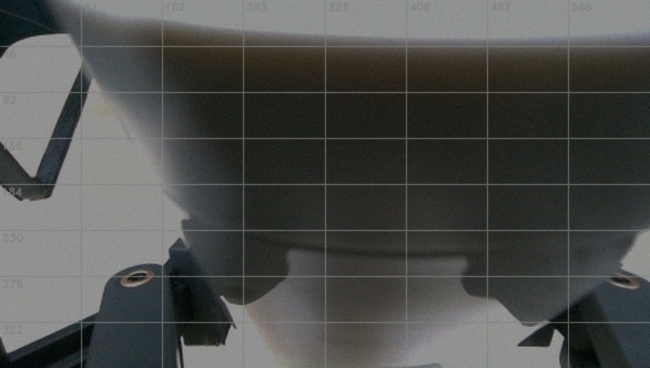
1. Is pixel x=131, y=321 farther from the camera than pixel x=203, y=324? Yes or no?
No.
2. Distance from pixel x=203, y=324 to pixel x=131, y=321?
24 millimeters.
